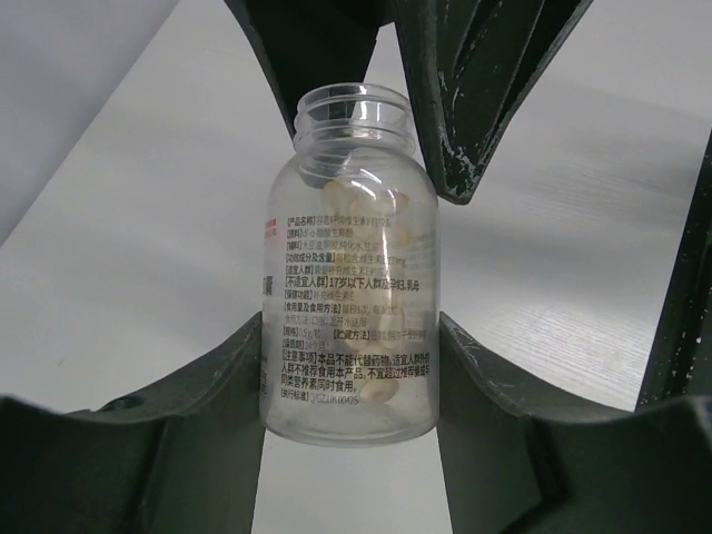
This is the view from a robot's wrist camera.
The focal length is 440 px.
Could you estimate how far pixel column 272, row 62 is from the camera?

~7.1 in.

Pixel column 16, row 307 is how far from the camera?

~19.4 in.

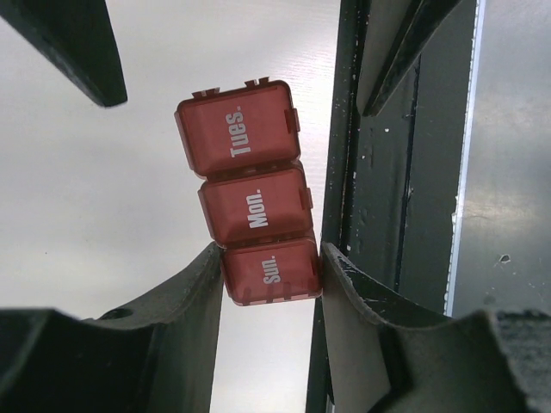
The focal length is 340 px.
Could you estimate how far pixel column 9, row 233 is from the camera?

~12.3 in.

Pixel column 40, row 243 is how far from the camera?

~12.4 in.

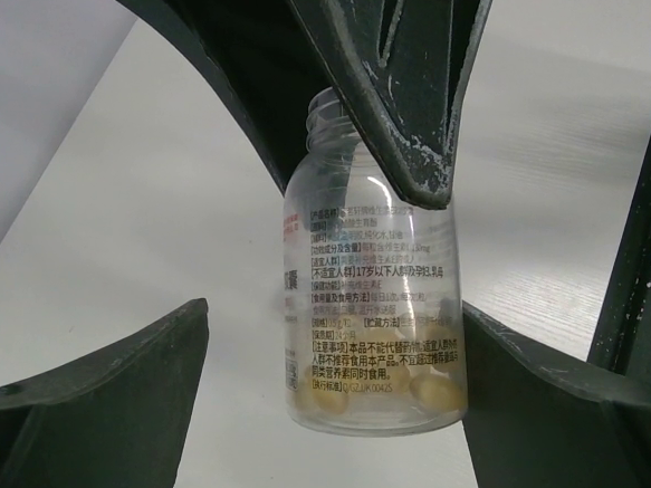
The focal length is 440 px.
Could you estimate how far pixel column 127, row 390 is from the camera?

~3.7 in.

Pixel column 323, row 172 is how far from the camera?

~4.5 in.

